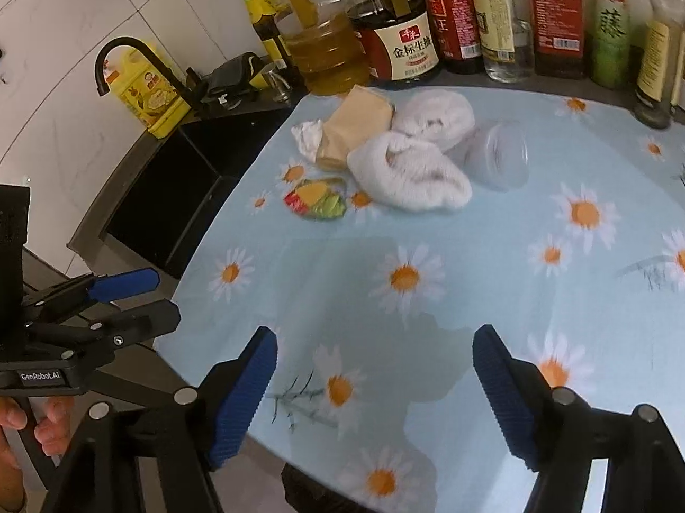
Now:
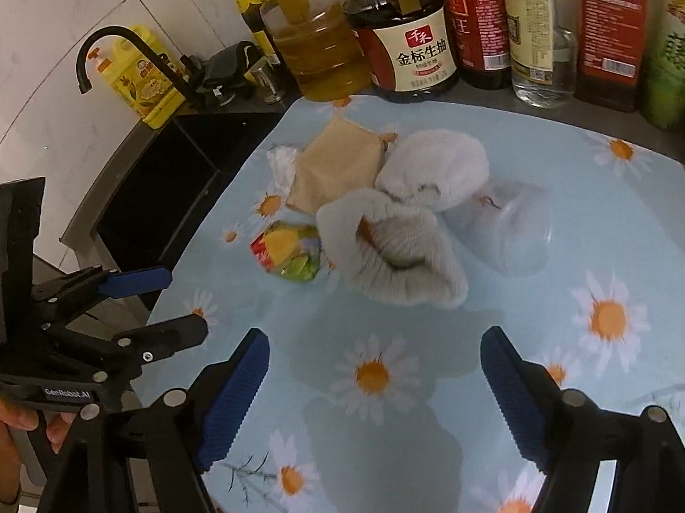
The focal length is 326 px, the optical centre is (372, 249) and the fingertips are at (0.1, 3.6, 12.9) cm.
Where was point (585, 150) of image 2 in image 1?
[547, 107]
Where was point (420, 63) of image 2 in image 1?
[411, 55]
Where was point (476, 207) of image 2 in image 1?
[469, 141]
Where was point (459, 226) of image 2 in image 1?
[457, 159]
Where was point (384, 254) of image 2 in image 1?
[406, 173]
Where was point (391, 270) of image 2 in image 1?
[414, 182]
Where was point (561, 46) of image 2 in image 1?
[520, 32]
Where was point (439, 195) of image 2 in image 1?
[443, 128]
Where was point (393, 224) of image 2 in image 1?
[410, 152]
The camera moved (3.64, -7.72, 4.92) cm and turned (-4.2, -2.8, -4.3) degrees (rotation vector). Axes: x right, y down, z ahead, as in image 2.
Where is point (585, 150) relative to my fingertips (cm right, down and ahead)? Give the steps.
In image 1: (547, 107)
Lens distortion: too large to triangulate
Estimated depth ≈ 22.6 cm
Right of the camera ≈ 18.3 cm
Down from the camera ≈ -8.5 cm
From the fingertips = (right, down, depth) - fingertips = (18.3, -8.5, 22.6) - (0.1, 3.6, 12.9) = (18.2, -12.1, 9.7) cm
Between the fingers? no
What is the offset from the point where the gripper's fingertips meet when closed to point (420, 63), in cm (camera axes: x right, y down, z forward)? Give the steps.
In image 1: (411, 55)
Lens distortion: too large to triangulate
Estimated depth ≈ 27.2 cm
Right of the camera ≈ 4.6 cm
Down from the camera ≈ -17.8 cm
From the fingertips = (right, down, depth) - fingertips = (4.6, -17.8, 27.2) - (0.1, 3.6, 12.9) = (4.5, -21.4, 14.3) cm
Between the fingers? no
